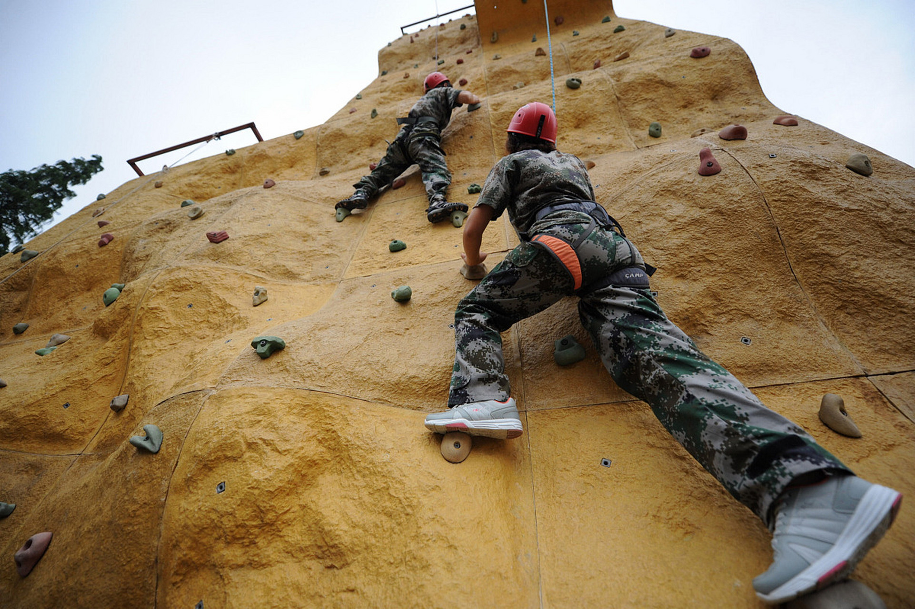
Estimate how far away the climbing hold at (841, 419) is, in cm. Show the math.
Endpoints: (827, 393), (851, 437)
Real size ≈ 16.4 cm
Size in the image = √((851 - 827)² + (437 - 393)²) = 50 px
Focal length ≈ 370 px
Distance from the camera = focal length × real size / size in the image = 370 × 16.4 / 50 = 121.4 cm
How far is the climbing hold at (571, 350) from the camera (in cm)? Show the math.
Endpoints: (553, 353), (585, 352)
Real size ≈ 13.1 cm
Size in the image = √((585 - 553)² + (353 - 352)²) = 32 px
Distance from the camera = focal length × real size / size in the image = 370 × 13.1 / 32 = 151.5 cm
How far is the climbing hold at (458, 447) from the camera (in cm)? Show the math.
Endpoints: (456, 431), (456, 463)
Real size ≈ 11.0 cm
Size in the image = 463 - 431 = 32 px
Distance from the camera = focal length × real size / size in the image = 370 × 11.0 / 32 = 127.2 cm
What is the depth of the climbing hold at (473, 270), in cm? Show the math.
Endpoints: (459, 272), (487, 271)
Real size ≈ 14.9 cm
Size in the image = √((487 - 459)² + (272 - 271)²) = 28 px
Distance from the camera = focal length × real size / size in the image = 370 × 14.9 / 28 = 196.9 cm
